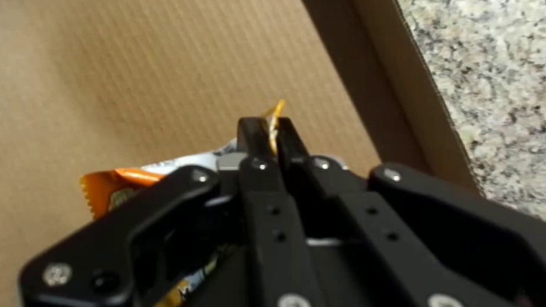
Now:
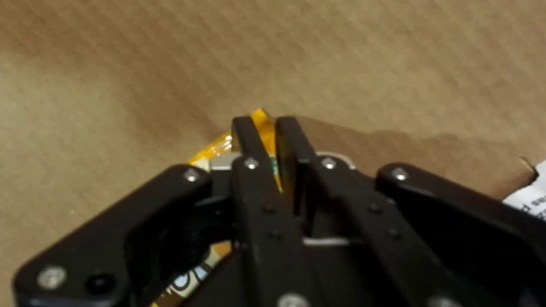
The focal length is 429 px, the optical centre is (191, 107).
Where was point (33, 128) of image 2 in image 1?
hidden
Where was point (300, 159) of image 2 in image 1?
on the gripper
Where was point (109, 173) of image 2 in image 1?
out of view
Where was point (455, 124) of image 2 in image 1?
out of view
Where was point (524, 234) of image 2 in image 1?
on the gripper
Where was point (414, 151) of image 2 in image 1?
out of view
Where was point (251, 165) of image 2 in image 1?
on the gripper
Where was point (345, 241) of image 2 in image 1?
on the gripper
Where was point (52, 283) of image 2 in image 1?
on the gripper
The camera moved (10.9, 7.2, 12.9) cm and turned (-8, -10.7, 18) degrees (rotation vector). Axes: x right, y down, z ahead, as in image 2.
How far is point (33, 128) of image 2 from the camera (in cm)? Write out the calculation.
Same point in image 1: hidden, so can't triangulate
Depth by eye ≈ 18.4 cm
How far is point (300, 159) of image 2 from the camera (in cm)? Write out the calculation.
Same point in image 1: it moves with the camera, so can't triangulate
Depth by eye ≈ 13.8 cm
